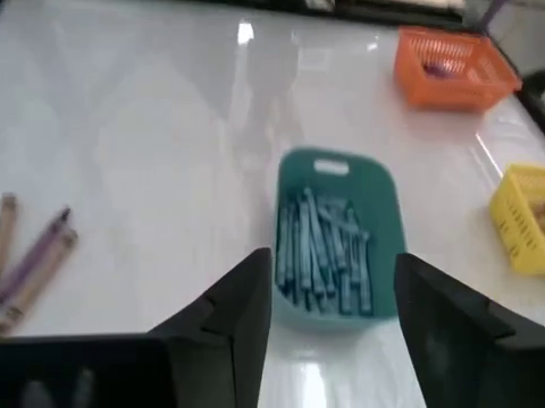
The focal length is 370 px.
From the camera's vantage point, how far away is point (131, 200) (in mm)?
346

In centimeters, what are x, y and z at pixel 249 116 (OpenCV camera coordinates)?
(-2.7, -10.5, 44.0)

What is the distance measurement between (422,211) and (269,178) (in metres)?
0.175

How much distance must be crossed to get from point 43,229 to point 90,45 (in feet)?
0.869

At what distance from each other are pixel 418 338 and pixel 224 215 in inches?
10.99

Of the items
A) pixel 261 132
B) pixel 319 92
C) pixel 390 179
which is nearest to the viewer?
pixel 390 179

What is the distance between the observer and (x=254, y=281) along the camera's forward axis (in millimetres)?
80

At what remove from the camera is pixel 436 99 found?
484 millimetres

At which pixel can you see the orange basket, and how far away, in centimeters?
(451,68), 55.2 centimeters

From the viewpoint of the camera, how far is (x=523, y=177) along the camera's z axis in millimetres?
380

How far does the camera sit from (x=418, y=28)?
0.623m

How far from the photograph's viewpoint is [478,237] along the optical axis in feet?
1.265

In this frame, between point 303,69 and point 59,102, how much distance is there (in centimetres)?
30.5

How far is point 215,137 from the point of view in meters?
0.411

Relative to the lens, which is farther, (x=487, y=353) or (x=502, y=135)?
(x=502, y=135)

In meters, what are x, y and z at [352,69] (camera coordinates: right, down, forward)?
(0.121, -0.203, 0.540)

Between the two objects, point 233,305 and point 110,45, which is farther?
point 110,45

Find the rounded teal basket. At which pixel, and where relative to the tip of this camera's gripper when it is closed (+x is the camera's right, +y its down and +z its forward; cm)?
(338,245), offset (4.2, 1.9, 22.4)

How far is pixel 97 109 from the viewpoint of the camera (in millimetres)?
405
